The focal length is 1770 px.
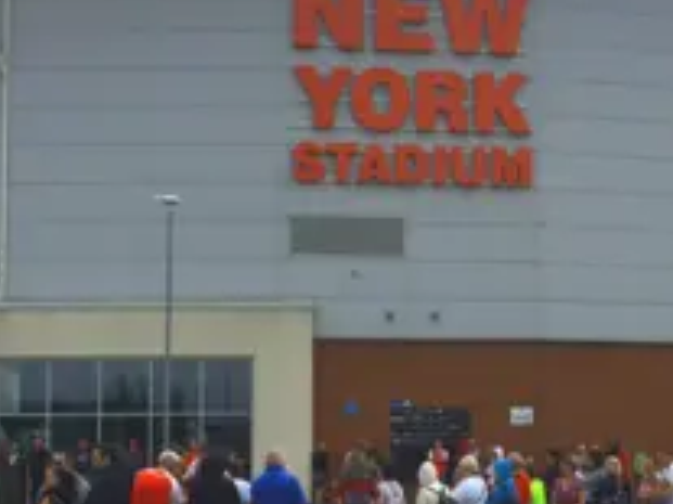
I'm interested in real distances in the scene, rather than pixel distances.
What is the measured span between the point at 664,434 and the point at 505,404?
4069mm

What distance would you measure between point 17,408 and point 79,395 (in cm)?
140

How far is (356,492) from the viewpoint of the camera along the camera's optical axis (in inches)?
671

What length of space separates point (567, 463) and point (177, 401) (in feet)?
65.8

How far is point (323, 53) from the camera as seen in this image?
40.5 metres

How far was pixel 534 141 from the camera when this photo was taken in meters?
41.0

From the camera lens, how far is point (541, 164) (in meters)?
40.9

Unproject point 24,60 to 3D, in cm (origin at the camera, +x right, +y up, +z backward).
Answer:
(-716, 441, -4094)

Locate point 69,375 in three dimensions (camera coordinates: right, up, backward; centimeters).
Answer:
(-594, -276, -3979)

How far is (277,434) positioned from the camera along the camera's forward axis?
3905cm

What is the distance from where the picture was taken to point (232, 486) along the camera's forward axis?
1618 centimetres

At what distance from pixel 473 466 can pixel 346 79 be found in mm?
22067

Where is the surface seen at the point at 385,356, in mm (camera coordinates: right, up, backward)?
(1108, -2352, -39939)

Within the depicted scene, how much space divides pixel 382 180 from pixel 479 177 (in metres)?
2.26

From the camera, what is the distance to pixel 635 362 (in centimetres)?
4117

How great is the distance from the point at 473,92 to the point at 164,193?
7.45m

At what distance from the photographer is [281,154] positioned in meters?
40.3

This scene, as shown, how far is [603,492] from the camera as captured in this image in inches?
846
